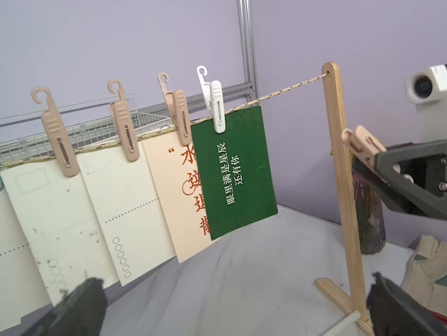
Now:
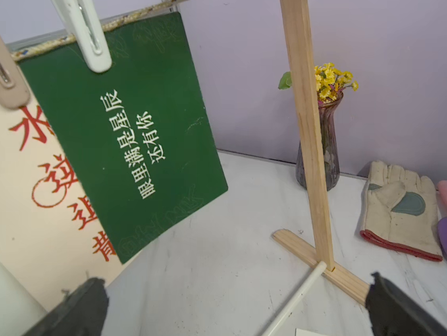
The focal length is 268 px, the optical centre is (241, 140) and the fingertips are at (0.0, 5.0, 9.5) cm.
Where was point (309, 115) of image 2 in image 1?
[344, 175]
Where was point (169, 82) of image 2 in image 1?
[250, 141]
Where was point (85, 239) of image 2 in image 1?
[197, 217]
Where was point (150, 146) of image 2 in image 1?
[235, 174]
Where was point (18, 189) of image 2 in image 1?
[177, 183]
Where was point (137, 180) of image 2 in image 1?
[226, 192]
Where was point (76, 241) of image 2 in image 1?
[194, 217]
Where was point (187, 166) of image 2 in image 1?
[254, 191]
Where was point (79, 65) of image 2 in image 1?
[211, 129]
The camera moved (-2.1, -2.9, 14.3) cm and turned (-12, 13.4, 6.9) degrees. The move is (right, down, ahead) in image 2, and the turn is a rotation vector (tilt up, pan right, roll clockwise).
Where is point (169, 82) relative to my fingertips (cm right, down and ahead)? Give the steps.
Match in image 1: (250, 141)
Lens distortion: small
Without the rotation = (250, 141) rotated by (12, -13.4, -6.9) degrees = (183, 86)
Shift in x = 183 - 169 = 14 px
Pixels from centre = 183 - 241 = -58 px
Depth = (focal length * move right - pixels from centre * move ahead) / shift = (268 * (-2.1) - (-58) * 14.3) / 14 = (-562.8 - (-829.4)) / 14 = 266.6 / 14 = 19.0 cm
Right of the camera ~ -5.1 cm
Down from the camera ~ -3.9 cm
From the fingertips = (right, down, depth) - fingertips = (-5.1, -3.9, 19.0) - (0.0, 5.0, 9.5) = (-5.1, -8.9, 9.5) cm
Would the fingertips close on that exact spot? no
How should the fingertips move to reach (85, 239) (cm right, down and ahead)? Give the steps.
Match in image 1: (197, 217)
Lens distortion: small
Without the rotation = (197, 217) rotated by (12, -13.4, -6.9) degrees = (139, 170)
Shift in y = 170 - 239 = -69 px
Pixels from centre = 170 - 140 = 30 px
Depth = (focal length * move down - pixels from centre * move ahead) / shift = (268 * (-2.9) - 30 * 14.3) / (-69) = (-777.2 - 429) / (-69) = -1206.2 / (-69) = 17.5 cm
Right of the camera ~ -10.2 cm
Down from the camera ~ 6.0 cm
From the fingertips = (right, down, depth) - fingertips = (-10.2, 6.0, 17.5) - (0.0, 5.0, 9.5) = (-10.2, 1.0, 8.0) cm
Would the fingertips close on that exact spot? no
